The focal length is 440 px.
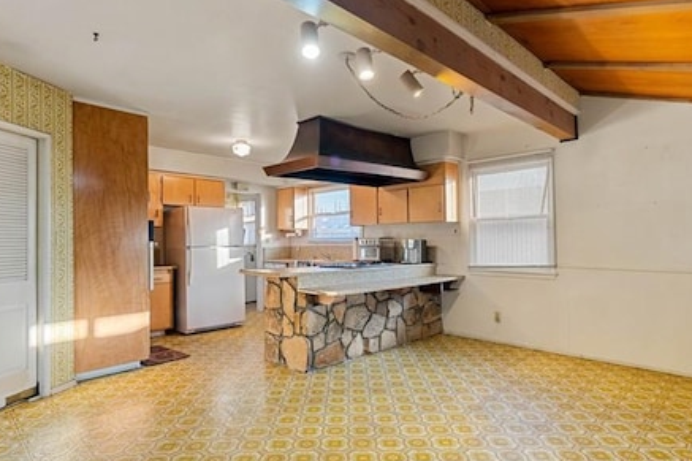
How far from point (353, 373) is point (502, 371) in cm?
137

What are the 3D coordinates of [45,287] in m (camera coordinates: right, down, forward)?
(-2.41, 0.46, 3.59)

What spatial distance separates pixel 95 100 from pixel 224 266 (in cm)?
280

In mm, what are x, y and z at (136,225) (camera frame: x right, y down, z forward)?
(-1975, -43, 4225)

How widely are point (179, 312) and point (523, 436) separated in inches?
179

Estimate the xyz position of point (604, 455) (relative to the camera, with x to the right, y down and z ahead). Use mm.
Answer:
(1478, 1287, 2481)

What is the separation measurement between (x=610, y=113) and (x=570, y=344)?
7.67ft

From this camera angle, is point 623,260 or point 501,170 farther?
point 501,170

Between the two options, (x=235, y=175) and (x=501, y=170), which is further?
(x=235, y=175)

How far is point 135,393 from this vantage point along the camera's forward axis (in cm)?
361

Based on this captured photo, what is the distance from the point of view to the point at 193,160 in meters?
6.20

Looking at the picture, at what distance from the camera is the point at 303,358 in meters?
4.13

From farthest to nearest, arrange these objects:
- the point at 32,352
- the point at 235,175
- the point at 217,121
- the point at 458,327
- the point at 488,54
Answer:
the point at 235,175, the point at 458,327, the point at 217,121, the point at 32,352, the point at 488,54

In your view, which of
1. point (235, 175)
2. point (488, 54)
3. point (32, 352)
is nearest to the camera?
point (488, 54)

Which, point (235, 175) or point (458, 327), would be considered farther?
point (235, 175)

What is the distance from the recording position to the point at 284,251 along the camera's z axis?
8.34 m

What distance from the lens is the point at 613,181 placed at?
4.21 meters

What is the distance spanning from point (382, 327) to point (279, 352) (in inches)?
46.5

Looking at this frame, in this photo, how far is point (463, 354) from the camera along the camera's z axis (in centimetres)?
464

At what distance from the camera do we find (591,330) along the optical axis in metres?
4.35

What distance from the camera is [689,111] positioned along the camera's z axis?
12.4ft

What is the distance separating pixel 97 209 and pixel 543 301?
449 centimetres

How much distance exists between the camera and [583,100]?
14.3 feet
